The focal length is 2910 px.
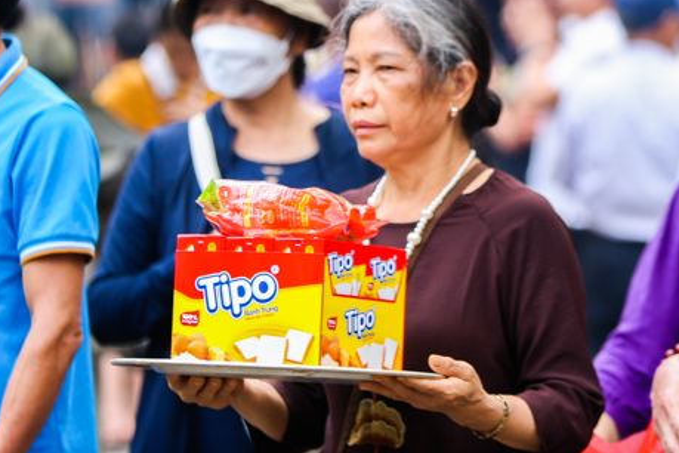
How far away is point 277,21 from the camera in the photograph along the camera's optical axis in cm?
737

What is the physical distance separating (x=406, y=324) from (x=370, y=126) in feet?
1.42

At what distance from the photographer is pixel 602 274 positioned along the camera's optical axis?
1293 centimetres

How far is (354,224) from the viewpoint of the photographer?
501cm

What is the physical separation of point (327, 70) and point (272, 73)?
4701 mm

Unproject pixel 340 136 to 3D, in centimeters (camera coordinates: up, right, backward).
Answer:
(23, 0, -733)

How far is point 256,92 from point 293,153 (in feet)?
0.60

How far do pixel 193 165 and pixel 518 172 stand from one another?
34.7 feet

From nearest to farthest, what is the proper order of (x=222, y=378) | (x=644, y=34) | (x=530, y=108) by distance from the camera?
1. (x=222, y=378)
2. (x=644, y=34)
3. (x=530, y=108)

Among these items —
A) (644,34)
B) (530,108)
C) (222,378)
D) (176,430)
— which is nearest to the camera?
(222,378)

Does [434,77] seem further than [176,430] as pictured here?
No

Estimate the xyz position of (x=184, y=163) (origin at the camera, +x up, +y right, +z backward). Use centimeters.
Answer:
(15, -38, -709)

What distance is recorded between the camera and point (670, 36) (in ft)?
44.3

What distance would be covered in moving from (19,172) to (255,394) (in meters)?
0.62

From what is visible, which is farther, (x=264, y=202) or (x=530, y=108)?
(x=530, y=108)

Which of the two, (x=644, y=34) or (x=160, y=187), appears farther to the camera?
(x=644, y=34)

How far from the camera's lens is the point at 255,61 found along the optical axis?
726 cm

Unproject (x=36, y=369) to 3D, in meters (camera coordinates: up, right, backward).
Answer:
(-0.26, -0.55, -5.29)

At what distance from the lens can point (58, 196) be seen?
17.9 feet

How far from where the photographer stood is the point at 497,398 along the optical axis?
16.8 feet

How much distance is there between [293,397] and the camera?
581cm

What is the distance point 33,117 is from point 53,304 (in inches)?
17.5

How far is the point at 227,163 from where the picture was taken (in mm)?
7153
